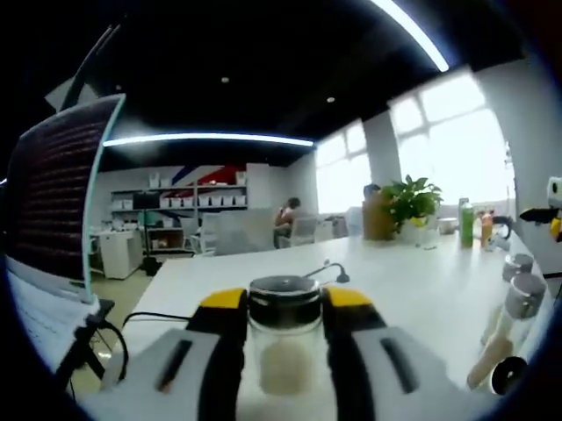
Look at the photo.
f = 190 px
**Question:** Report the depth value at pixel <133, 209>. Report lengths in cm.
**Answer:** 259.6 centimetres

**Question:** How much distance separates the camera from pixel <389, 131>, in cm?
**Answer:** 248.3 centimetres

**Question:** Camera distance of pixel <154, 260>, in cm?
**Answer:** 260.6 centimetres

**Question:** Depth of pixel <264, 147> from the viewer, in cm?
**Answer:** 505.9 centimetres

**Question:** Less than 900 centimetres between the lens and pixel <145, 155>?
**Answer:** yes

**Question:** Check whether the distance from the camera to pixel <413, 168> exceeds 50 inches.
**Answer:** yes

